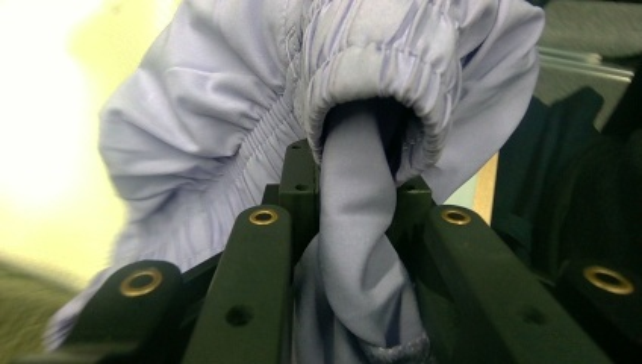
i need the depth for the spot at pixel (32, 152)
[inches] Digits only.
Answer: 9.4
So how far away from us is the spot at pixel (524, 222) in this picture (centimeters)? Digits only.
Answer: 28.9
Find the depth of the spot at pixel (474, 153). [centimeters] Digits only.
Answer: 11.1
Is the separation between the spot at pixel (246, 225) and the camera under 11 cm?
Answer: yes
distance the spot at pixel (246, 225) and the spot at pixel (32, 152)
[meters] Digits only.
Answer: 0.258
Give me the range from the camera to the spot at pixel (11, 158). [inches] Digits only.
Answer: 9.3
